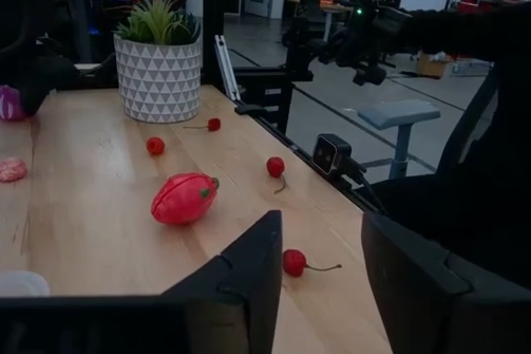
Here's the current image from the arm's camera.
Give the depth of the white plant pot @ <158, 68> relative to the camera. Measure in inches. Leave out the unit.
20.5
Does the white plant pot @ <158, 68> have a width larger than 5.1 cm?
yes
